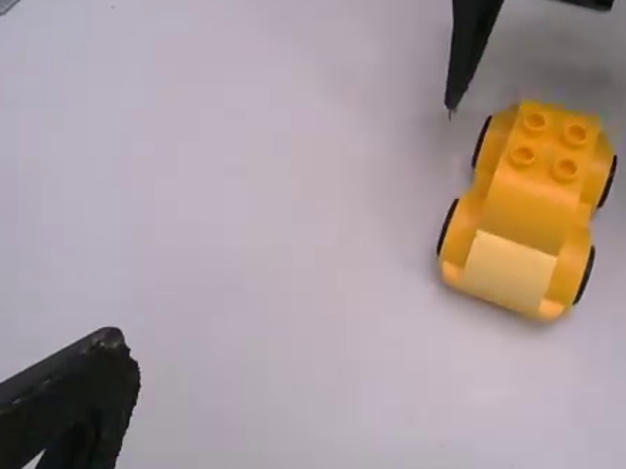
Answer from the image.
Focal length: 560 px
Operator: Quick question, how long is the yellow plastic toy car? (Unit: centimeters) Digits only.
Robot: 8.0
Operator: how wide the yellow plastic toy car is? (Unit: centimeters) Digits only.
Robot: 4.7
